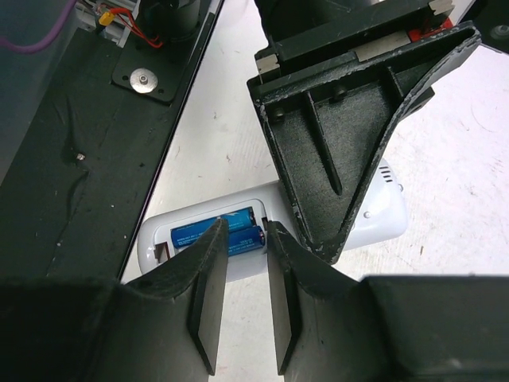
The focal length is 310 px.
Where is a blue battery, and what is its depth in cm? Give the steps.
Pixel: (250, 239)
Opposite edges: (242, 230), (248, 251)
Size in the image = √((248 − 242)² + (251 − 230)²) = 22 px
Actual size ≈ 1.1 cm
Depth = focal length × actual size / size in the image = 310 × 1.1 / 22 = 15.5 cm
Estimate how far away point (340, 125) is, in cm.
14.6
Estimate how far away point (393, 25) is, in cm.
13.7
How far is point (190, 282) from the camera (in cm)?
7.8
